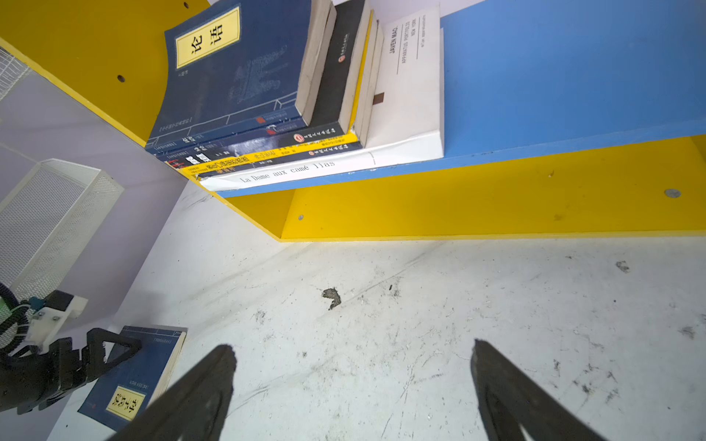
- sideways move needed to align with the larger white book? Measure in meters. Use signs: + is left.
= -0.045
- The gripper tips — how far from the yellow label @ (219, 32)? Measure in meters.
= 0.280
- How far must the end effector move forward until its tips are level with the larger white book? Measure in meters.
= 0.131
